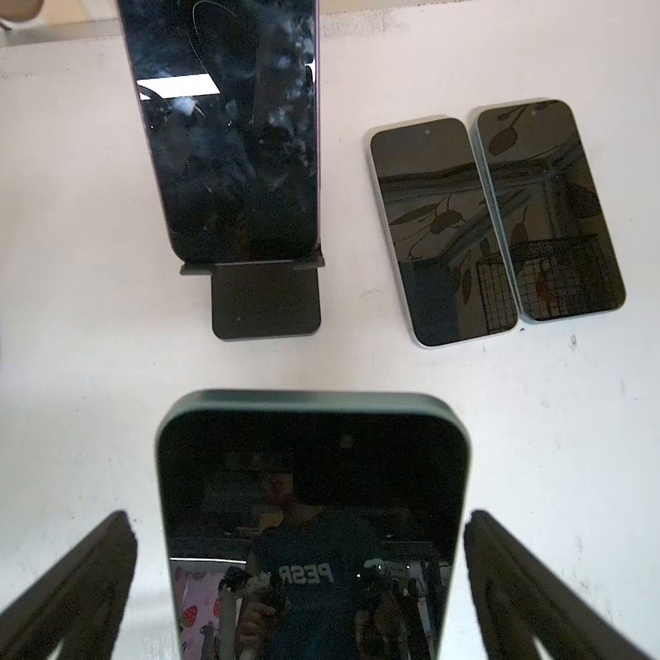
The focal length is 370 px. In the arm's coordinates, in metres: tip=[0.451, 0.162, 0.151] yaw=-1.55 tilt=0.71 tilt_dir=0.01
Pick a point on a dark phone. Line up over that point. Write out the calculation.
Dark phone: at (308, 513)
Going straight down, the gripper lands at: (297, 530)
Gap right in the picture ≈ 0.002 m
Gap up in the picture ≈ 0.006 m
Picture right, in the arm's axes = (cos(yaw), sin(yaw)) = (cos(-1.55), sin(-1.55)) = (0.021, -1.000)
Picture up, in the arm's axes = (-sin(yaw), cos(yaw)) = (1.000, 0.021)
Move = gap right × picture right + gap up × picture up = 0.002 × (0.021, -1.000) + 0.006 × (1.000, 0.021) = (0.006, -0.002) m
Target = tip + move = (0.451, 0.162) + (0.006, -0.002) = (0.457, 0.160) m
Length of the move = √(0.006² + (-0.002)²) = 0.006 m
Lined up before the move (within 0.02 m)? 0.006 < 0.02, so yes
